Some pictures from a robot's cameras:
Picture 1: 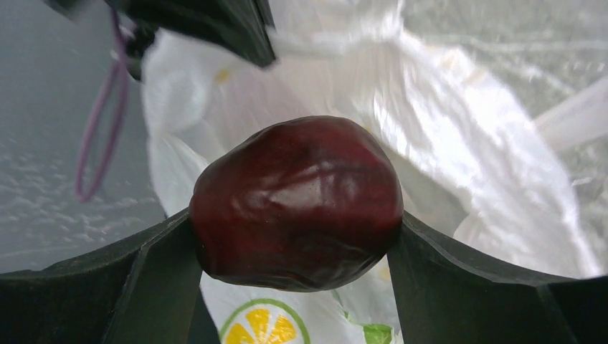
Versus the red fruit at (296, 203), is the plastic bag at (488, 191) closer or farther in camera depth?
Farther

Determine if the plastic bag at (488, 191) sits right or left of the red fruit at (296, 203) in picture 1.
Right

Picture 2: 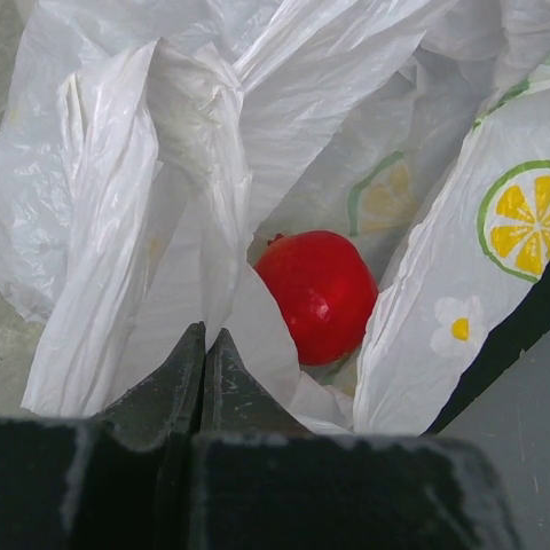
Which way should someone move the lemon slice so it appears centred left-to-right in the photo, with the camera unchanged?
Left

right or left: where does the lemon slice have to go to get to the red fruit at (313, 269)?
Left

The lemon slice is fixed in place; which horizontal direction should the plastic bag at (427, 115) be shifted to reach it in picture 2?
Right

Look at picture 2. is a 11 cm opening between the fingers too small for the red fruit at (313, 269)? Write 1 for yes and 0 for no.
0

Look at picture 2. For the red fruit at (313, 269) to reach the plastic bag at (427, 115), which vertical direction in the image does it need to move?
Up

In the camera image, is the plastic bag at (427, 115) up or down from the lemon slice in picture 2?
Up

